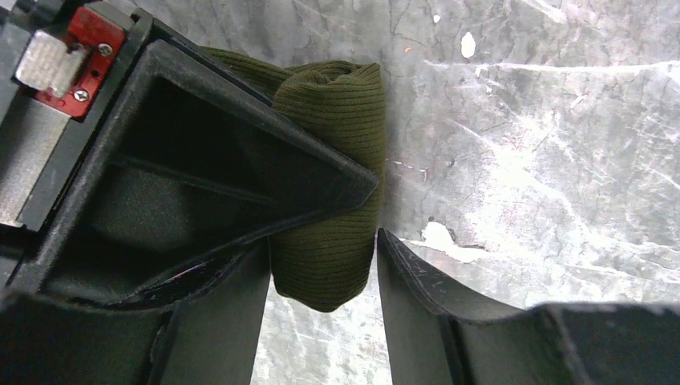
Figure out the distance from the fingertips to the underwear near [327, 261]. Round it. about 2 centimeters
